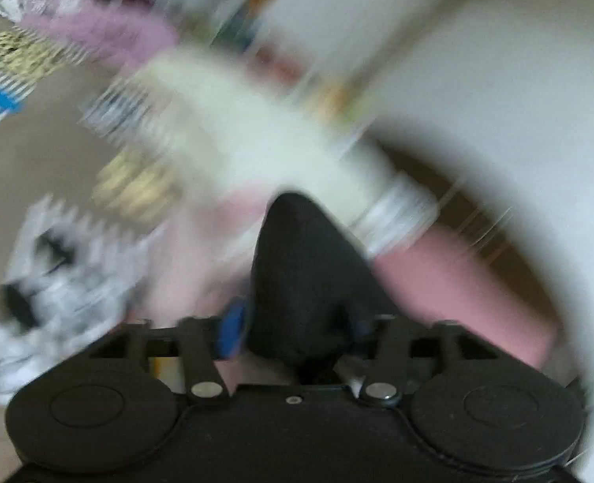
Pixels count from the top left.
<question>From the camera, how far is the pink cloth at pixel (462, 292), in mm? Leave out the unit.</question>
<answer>698</answer>
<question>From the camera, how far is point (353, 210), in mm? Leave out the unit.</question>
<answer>840</answer>
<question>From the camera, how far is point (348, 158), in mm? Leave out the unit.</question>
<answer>869</answer>
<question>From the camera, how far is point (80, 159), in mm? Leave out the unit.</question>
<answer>406</answer>
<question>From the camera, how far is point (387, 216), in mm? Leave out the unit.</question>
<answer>890</answer>
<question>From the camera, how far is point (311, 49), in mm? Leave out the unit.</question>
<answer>1324</answer>
